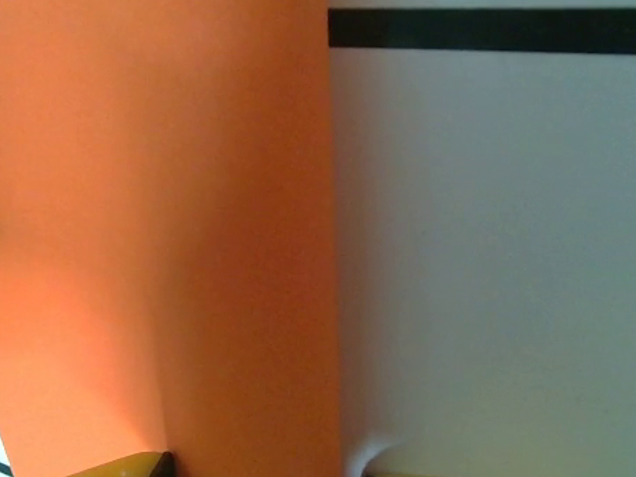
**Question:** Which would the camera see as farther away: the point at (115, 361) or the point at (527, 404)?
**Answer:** the point at (115, 361)

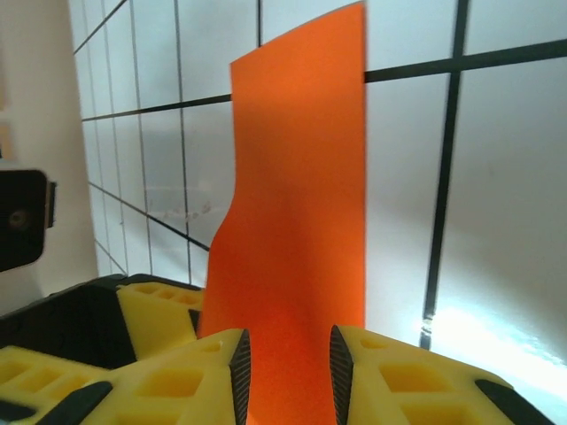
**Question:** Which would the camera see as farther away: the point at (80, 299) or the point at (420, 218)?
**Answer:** the point at (80, 299)

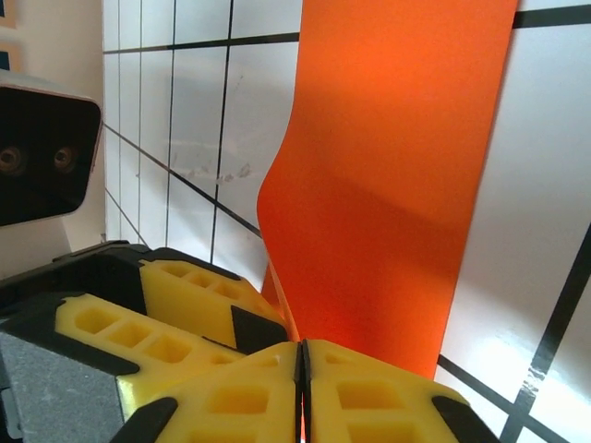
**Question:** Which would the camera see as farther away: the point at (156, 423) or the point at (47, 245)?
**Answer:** the point at (47, 245)

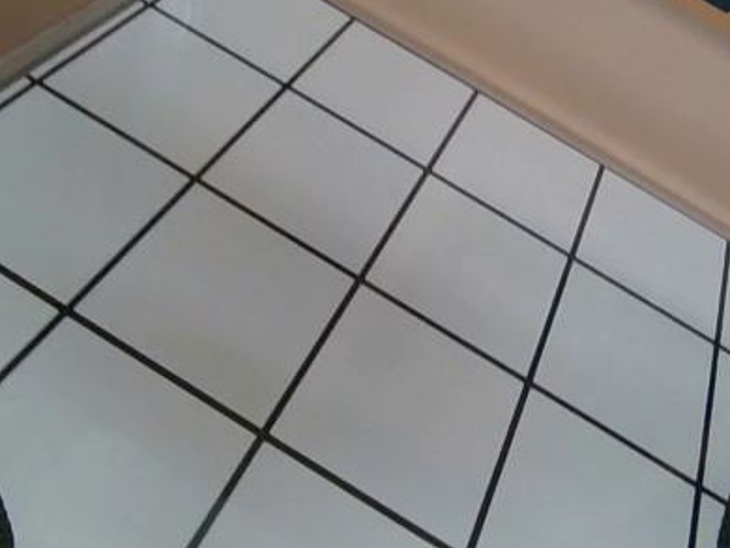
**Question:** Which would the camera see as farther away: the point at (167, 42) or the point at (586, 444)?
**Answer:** the point at (167, 42)

